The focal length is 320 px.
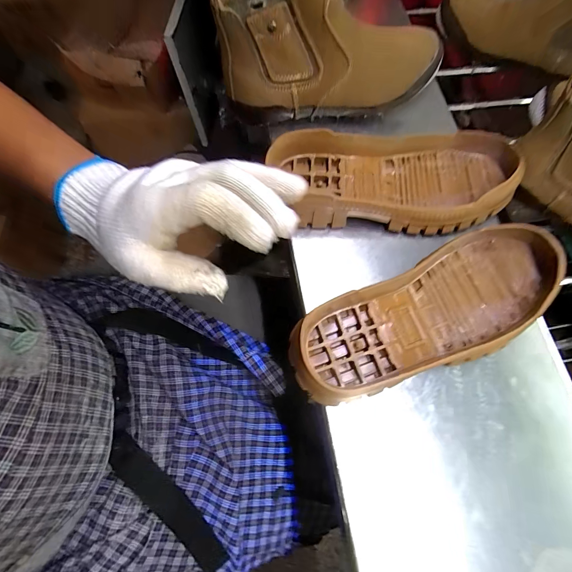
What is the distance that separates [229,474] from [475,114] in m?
0.607

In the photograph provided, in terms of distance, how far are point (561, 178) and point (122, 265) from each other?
1.472 ft

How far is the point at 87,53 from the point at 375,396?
1.095 meters

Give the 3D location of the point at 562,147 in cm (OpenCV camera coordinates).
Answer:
(29.4, -14.5, 33.1)

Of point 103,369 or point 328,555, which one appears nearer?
point 103,369

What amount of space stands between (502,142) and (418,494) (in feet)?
1.238

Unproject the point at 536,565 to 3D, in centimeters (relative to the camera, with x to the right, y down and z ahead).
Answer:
(20.2, 22.5, 23.8)

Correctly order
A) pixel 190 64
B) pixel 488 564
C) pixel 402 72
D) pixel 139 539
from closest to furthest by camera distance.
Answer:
pixel 488 564 → pixel 139 539 → pixel 402 72 → pixel 190 64

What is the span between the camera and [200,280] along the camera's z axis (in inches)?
9.07

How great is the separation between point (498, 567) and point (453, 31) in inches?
25.44

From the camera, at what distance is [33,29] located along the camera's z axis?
1269 millimetres

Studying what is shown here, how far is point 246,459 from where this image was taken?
40.0 centimetres

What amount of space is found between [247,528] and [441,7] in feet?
2.528

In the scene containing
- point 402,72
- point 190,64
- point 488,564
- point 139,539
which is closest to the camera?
point 488,564

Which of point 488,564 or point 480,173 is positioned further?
point 480,173

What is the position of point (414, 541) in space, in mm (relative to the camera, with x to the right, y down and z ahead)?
(106, 210, 249)

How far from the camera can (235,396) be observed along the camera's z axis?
0.407 m

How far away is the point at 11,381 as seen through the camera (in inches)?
9.63

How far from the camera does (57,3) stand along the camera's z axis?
46.98 inches

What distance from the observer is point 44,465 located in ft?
0.854

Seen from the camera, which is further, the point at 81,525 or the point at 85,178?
the point at 81,525

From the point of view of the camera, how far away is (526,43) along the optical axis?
17.47 inches

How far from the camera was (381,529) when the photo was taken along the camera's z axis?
255 mm
